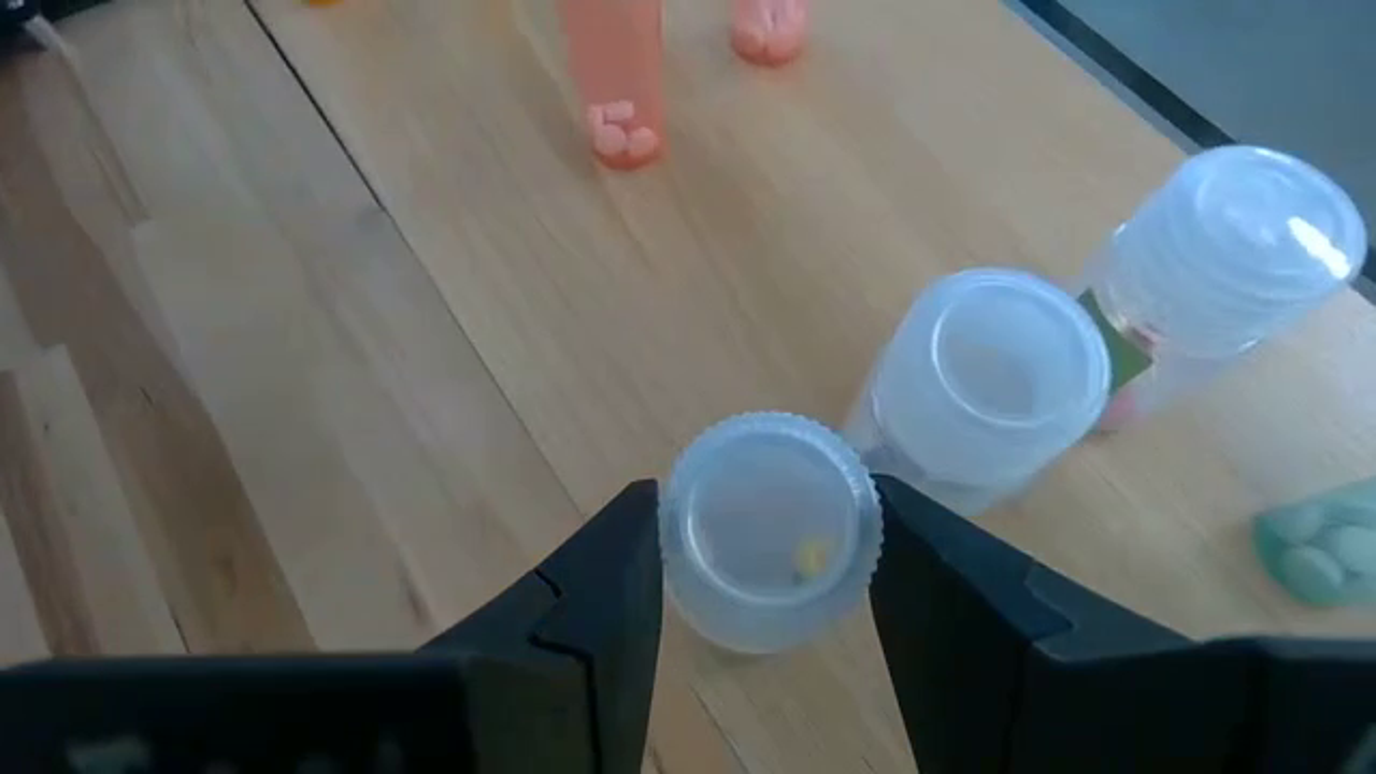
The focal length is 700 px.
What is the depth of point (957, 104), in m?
0.201
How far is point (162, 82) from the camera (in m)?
0.388
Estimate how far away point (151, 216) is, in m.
0.354
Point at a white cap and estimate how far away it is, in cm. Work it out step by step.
Location: (768, 529)
Edges: (759, 414), (783, 647)
Size in pixels = sqrt((783 - 759)^2 + (647 - 414)^2) = 234 px
True size: about 3.3 cm
Depth = focal length * true size / size in pixels = 700 * 3.3 / 234 = 9.9 cm
